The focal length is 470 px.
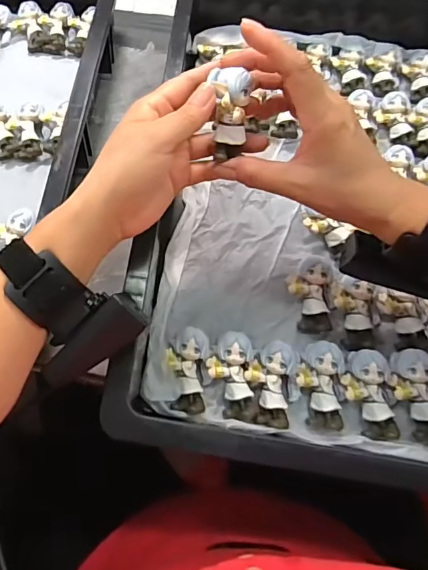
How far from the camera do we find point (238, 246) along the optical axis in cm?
42.7

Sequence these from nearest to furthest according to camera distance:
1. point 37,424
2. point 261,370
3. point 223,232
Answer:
point 261,370, point 223,232, point 37,424

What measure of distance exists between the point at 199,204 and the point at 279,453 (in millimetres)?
216

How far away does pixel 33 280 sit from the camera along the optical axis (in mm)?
254

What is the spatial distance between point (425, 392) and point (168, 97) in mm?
285

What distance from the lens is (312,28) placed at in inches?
19.74

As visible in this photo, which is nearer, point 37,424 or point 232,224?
point 232,224

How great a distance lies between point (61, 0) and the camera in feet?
1.483

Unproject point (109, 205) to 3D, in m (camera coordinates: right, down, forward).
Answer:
(-0.061, -0.047, 0.262)

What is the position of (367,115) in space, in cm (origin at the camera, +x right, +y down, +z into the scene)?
(14.9, -16.9, 46.0)

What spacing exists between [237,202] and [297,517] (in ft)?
0.979

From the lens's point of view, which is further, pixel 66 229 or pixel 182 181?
pixel 182 181

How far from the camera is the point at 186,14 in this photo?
39.5 centimetres

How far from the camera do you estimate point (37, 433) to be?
1.584ft

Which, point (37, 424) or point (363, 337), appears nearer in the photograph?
point (363, 337)

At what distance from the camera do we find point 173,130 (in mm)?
266

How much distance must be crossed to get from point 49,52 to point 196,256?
0.922 feet

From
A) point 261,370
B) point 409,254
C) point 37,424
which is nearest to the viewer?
point 409,254

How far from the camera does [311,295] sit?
40.6 cm

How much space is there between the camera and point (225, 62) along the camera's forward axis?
0.292 meters

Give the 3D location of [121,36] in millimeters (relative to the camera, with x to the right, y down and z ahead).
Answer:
(-105, -285, 484)

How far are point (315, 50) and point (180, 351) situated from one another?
0.340 metres

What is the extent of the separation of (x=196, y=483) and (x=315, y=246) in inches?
10.79
